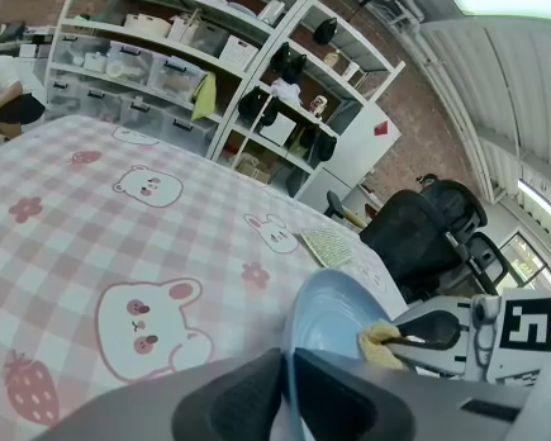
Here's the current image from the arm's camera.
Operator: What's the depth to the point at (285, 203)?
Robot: approximately 40.3 cm
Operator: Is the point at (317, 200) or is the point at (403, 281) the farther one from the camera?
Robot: the point at (317, 200)
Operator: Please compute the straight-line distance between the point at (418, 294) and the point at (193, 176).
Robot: approximately 119.1 cm
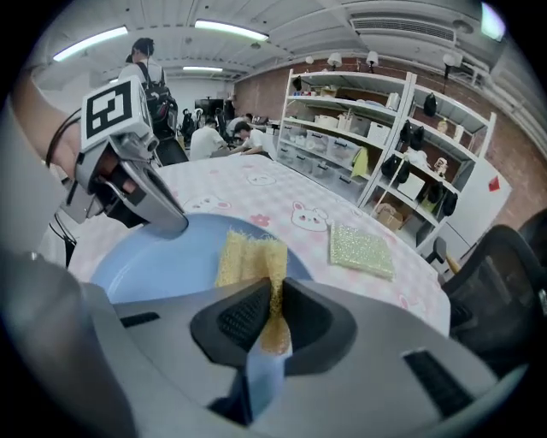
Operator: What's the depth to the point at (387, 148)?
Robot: approximately 109.4 cm
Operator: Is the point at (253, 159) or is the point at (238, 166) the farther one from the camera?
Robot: the point at (253, 159)
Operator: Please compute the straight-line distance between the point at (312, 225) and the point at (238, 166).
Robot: approximately 31.9 cm
